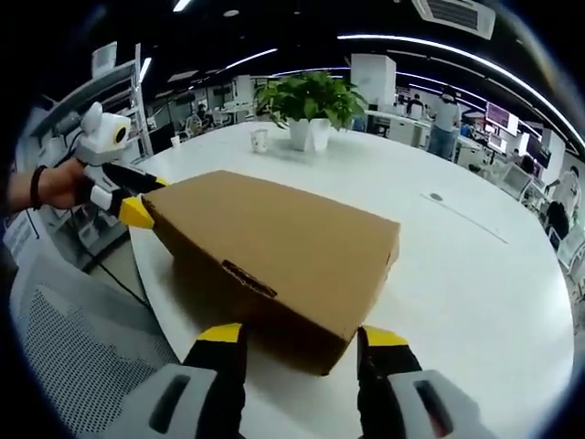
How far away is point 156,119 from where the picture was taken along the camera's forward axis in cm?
386.4

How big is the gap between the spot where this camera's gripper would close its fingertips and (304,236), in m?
0.06

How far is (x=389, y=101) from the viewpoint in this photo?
12.628 ft

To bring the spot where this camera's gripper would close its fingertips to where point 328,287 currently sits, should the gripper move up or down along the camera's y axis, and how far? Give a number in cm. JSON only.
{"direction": "up", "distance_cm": 3.0}

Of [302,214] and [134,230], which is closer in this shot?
[302,214]

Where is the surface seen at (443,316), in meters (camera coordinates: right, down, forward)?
(0.187, 0.105, 0.186)

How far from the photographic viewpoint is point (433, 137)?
6.327ft

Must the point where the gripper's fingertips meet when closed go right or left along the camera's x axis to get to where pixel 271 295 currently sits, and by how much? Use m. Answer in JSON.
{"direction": "left", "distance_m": 0.025}

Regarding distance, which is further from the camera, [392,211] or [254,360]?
[392,211]

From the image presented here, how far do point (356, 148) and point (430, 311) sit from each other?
2.264 ft

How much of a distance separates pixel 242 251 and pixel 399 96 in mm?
6781

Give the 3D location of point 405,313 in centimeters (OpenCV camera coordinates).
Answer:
(12.8, 9.4, 20.0)

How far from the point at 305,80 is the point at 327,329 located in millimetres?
593

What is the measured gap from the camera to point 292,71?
473.8cm

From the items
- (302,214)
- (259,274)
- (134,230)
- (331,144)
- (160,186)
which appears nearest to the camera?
(259,274)

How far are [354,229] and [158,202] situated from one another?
200mm

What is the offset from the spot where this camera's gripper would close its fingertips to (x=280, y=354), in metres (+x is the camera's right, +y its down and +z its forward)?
(-0.033, 0.066, 0.045)

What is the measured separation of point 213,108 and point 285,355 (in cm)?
646.8

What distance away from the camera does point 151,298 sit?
0.21m

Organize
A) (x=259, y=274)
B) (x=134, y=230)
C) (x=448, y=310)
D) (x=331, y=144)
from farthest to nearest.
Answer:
1. (x=331, y=144)
2. (x=134, y=230)
3. (x=448, y=310)
4. (x=259, y=274)

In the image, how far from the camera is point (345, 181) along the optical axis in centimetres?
46.0

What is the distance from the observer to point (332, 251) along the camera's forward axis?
0.12 m

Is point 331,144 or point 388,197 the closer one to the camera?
point 388,197

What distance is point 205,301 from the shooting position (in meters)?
0.22

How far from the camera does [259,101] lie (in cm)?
52.3

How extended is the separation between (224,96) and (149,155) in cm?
526.0

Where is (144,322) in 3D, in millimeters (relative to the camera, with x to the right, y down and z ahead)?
(-213, 116, 179)
